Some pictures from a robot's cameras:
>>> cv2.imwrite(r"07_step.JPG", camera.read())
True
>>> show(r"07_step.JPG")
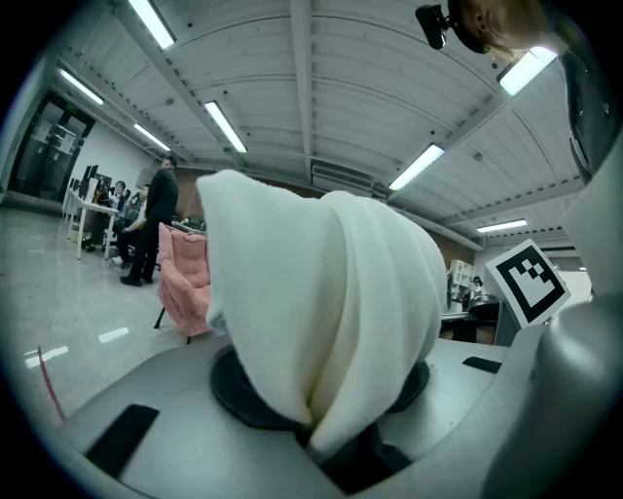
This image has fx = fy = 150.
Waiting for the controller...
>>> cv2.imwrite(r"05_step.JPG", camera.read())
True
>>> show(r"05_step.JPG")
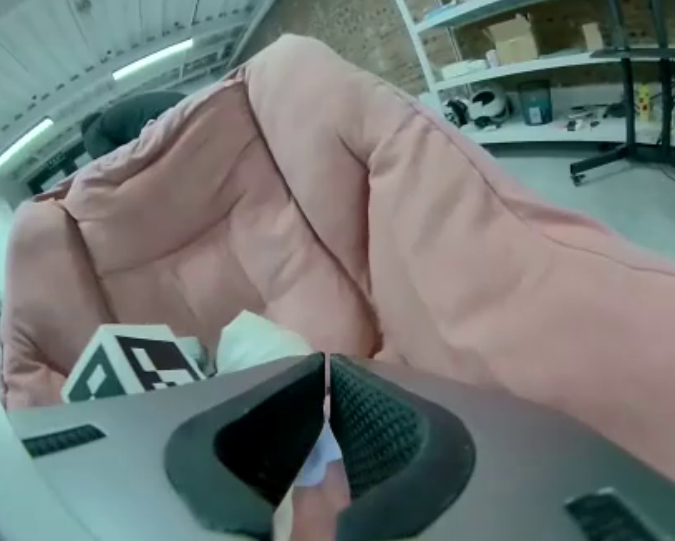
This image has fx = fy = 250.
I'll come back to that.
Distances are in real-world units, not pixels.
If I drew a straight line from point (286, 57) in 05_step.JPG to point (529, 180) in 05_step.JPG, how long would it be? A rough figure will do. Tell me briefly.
Straight line: 1.5 metres.
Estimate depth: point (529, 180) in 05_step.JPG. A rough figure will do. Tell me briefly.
Maybe 1.2 metres.
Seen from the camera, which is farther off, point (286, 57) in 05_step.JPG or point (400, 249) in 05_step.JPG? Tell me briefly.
Point (286, 57) in 05_step.JPG is more distant.
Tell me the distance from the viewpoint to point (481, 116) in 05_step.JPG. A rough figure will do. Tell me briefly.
Its depth is about 1.5 metres.
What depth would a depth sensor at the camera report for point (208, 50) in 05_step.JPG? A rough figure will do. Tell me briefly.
Point (208, 50) in 05_step.JPG sits about 3.1 metres away.
